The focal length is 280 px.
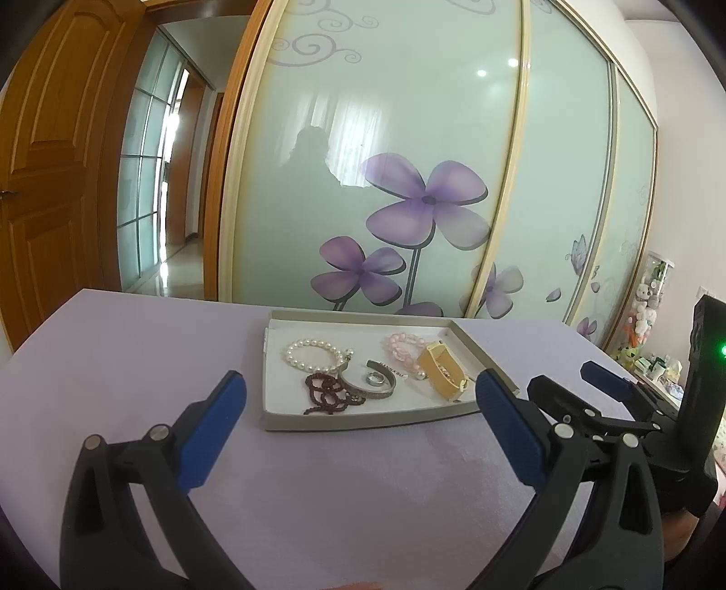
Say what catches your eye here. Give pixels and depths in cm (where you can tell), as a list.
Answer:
- shallow grey tray (363,418): 23.3 cm
- small tan box (442,374): 30.0 cm
- purple cloth table (135,363): 23.4 cm
- silver cuff (371,393): 28.2 cm
- pink bead bracelet (402,348)
- dark red bead string (326,394)

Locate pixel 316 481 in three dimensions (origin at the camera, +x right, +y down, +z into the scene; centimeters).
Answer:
(-3.6, 14.6, 18.3)

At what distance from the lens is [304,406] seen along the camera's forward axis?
0.256m

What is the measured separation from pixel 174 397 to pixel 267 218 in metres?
0.557

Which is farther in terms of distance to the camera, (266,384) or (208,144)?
(208,144)

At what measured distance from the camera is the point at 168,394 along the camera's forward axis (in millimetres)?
217

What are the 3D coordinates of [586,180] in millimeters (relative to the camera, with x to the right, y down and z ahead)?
(1061, -549, 913)

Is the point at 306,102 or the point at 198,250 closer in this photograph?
the point at 306,102

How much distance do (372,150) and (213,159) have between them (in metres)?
0.413

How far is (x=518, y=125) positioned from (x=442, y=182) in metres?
0.386

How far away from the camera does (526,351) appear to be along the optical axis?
1.492 feet

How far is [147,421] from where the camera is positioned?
178 millimetres

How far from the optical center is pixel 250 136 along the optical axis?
0.577 metres

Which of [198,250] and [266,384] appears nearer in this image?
[266,384]

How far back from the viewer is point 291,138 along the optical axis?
1.993 ft

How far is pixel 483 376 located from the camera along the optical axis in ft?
0.337

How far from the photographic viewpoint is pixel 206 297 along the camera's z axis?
0.697 m

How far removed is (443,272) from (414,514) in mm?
788
